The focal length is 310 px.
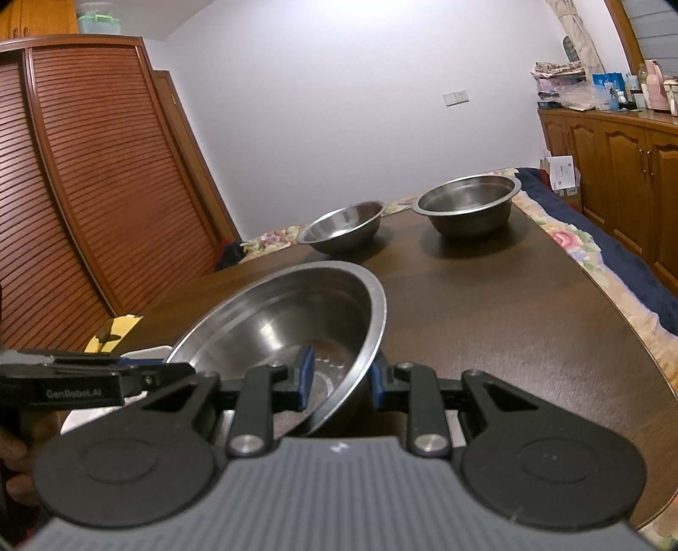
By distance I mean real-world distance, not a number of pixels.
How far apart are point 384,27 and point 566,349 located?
88.65 inches

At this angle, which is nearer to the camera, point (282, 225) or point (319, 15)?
point (319, 15)

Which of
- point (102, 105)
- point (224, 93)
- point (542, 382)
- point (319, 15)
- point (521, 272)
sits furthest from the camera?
point (224, 93)

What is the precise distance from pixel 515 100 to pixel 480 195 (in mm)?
1979

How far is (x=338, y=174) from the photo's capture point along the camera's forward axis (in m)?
2.161

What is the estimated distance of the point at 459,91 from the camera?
5.644 feet

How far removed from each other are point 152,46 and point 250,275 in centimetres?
271.4

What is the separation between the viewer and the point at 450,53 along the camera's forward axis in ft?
5.252

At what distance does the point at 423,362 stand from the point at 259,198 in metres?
2.381

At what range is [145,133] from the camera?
1101 millimetres

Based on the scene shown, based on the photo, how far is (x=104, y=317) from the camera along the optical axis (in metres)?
0.836

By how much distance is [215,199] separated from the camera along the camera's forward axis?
225.6cm

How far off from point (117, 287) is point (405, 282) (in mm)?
1032

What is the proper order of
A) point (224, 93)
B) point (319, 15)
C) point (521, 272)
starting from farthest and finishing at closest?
1. point (224, 93)
2. point (319, 15)
3. point (521, 272)

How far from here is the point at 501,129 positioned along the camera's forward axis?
1774mm

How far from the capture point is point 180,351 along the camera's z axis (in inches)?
7.24

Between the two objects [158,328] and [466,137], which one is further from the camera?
[466,137]

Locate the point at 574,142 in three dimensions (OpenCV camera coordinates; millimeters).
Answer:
(1350, -784, 1316)

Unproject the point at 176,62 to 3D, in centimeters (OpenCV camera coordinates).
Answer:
(-137.5, -179.4, 188.9)

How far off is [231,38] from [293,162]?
1.165 metres

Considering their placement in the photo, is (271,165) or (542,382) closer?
(542,382)

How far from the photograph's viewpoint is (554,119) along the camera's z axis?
1.453m

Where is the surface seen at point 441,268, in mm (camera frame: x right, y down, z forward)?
(95, -9, 288)
